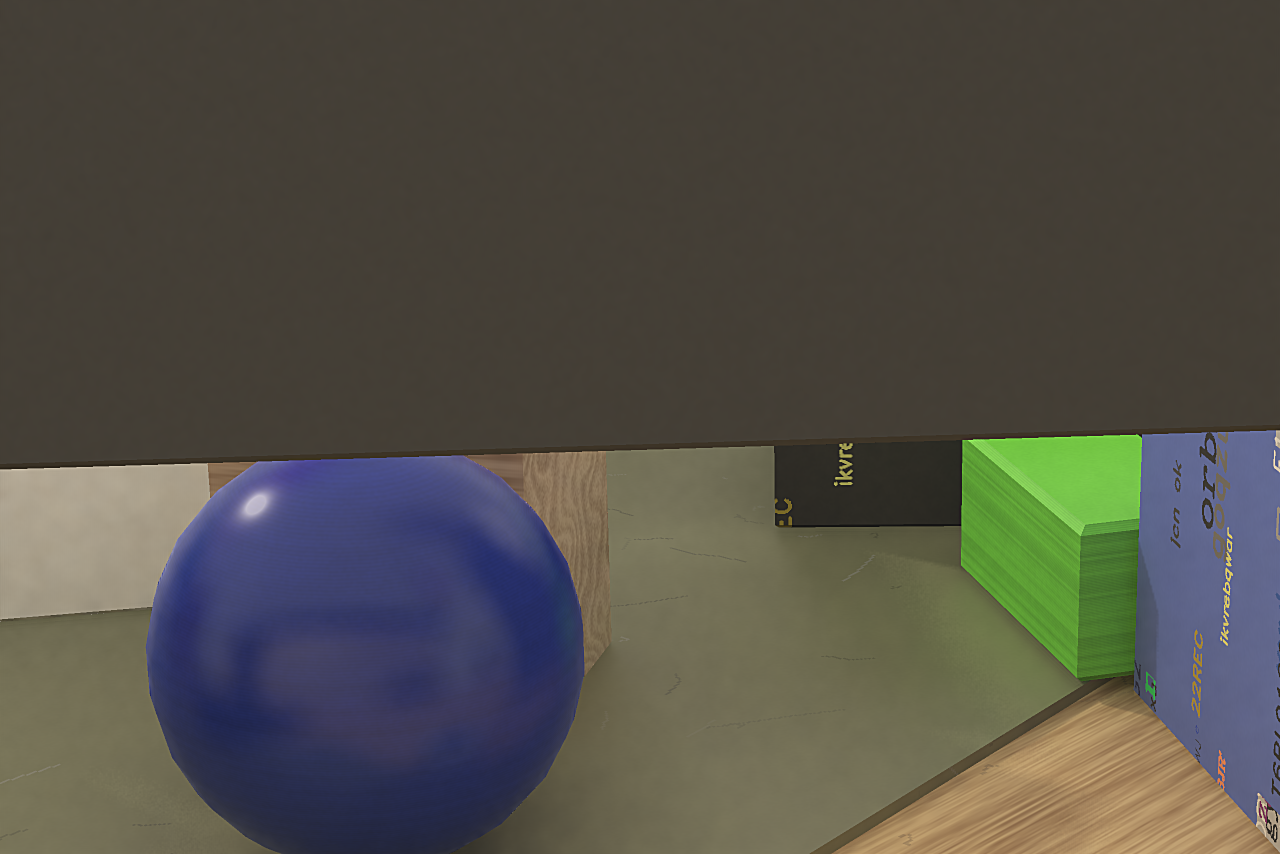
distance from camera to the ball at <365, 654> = 39.5 centimeters
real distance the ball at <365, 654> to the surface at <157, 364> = 10.1 centimeters
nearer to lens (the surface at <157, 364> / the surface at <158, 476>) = the surface at <157, 364>
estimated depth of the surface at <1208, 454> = 44.8 centimeters
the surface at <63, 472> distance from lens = 52.4 centimeters
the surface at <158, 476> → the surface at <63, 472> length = 1.8 centimeters
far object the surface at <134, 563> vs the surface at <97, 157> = the surface at <134, 563>
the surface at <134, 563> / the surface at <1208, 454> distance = 20.7 centimeters
